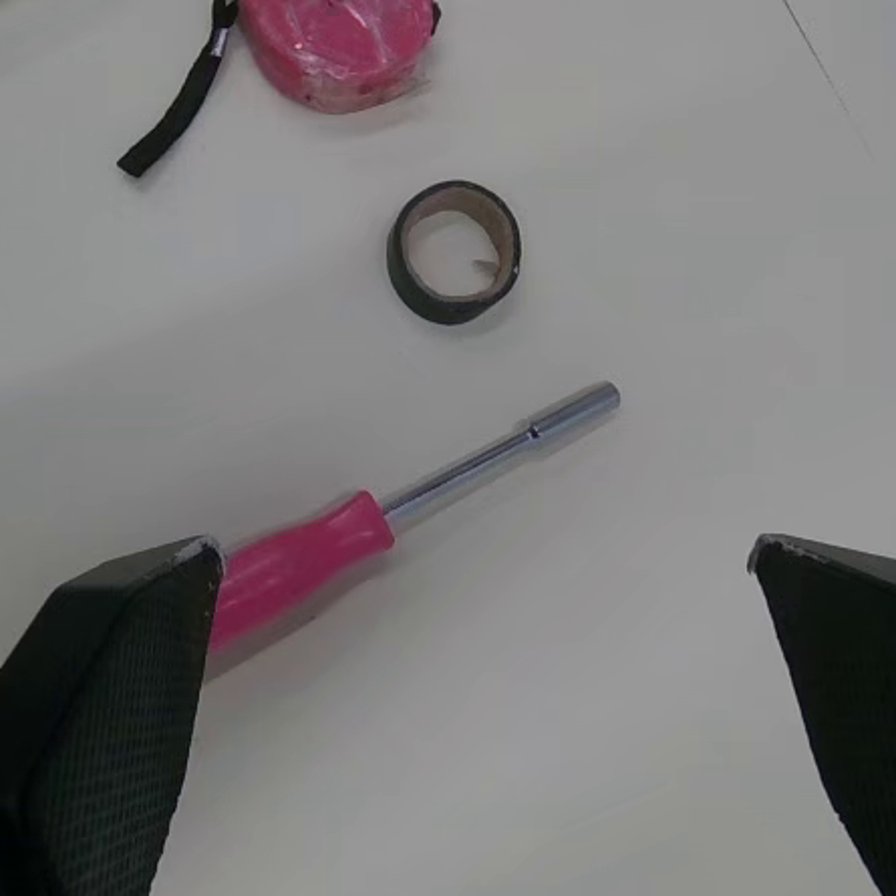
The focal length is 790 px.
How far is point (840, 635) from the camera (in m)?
0.08
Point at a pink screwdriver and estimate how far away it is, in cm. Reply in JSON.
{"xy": [280, 568], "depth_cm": 20.6}
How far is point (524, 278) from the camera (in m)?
0.25
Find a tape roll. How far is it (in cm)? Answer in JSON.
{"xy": [478, 202], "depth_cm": 24.3}
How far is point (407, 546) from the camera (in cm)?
22.8
